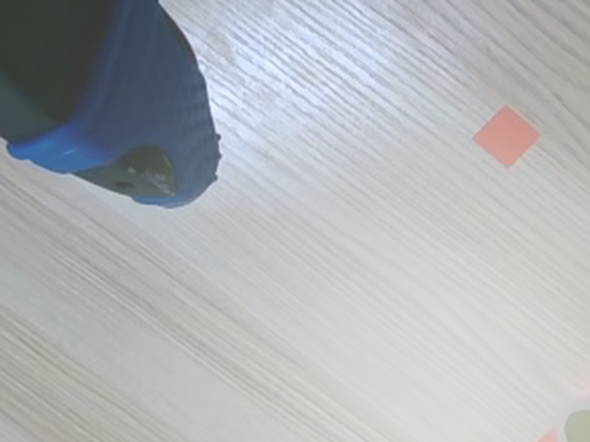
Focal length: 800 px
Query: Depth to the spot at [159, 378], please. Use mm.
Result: 426 mm
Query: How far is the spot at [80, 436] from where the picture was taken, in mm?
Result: 466 mm
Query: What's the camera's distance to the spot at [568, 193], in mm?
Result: 303 mm
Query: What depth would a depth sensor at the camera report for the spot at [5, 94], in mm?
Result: 89 mm
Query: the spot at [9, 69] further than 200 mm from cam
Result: no
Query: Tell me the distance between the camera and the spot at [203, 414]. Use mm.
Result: 426 mm
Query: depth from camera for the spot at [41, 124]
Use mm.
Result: 95 mm
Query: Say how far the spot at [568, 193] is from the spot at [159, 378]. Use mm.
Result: 233 mm
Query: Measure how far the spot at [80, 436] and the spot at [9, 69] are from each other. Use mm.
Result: 413 mm
